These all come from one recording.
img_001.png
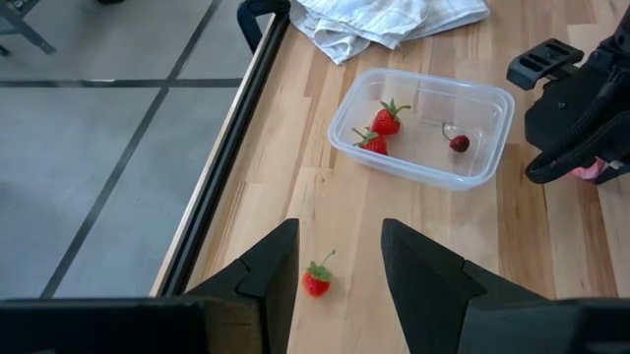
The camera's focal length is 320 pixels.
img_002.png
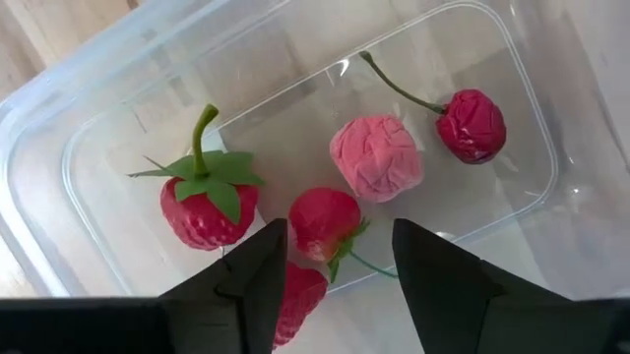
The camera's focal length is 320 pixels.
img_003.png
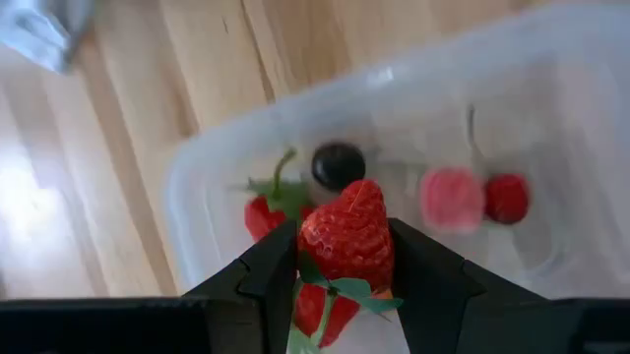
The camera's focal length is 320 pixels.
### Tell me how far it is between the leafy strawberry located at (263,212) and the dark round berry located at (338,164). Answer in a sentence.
From the leafy strawberry located at (263,212) to the dark round berry located at (338,164) it is 1.7 inches.

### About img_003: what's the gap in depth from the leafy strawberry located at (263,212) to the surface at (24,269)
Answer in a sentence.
Along the optical axis, the surface at (24,269) lies beyond the leafy strawberry located at (263,212) by 1.9 inches.

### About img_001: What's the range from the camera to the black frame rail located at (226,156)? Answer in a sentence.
The black frame rail located at (226,156) is at a depth of 16.8 inches.

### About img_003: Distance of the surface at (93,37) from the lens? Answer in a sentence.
The surface at (93,37) is at a depth of 7.7 inches.

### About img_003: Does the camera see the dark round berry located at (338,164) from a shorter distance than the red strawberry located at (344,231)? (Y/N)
N

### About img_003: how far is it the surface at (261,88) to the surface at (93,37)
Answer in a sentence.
The surface at (261,88) and the surface at (93,37) are 4.6 inches apart.

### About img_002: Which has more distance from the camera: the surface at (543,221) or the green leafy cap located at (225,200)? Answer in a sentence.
Depth comparison of the green leafy cap located at (225,200) and the surface at (543,221): the farther is the surface at (543,221).

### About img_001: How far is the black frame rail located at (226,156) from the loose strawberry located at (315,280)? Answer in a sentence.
The segment joining the black frame rail located at (226,156) and the loose strawberry located at (315,280) has a length of 8.3 inches.

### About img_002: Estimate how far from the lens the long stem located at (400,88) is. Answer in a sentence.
The estimated depth of the long stem located at (400,88) from the camera is 4.6 inches.

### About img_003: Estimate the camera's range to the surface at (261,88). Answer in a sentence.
From the lens, the surface at (261,88) is about 7.0 inches away.

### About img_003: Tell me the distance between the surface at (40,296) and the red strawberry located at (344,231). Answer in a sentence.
Between the surface at (40,296) and the red strawberry located at (344,231), the distance is 8.9 inches.

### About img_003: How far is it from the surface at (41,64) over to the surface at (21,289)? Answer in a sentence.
The segment joining the surface at (41,64) and the surface at (21,289) has a length of 5.8 inches.

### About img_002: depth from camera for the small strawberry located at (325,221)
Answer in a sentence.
From the lens, the small strawberry located at (325,221) is about 4.3 inches away.

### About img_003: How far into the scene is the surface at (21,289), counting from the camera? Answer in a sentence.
Along the camera's viewing axis, the surface at (21,289) is 8.1 inches out.

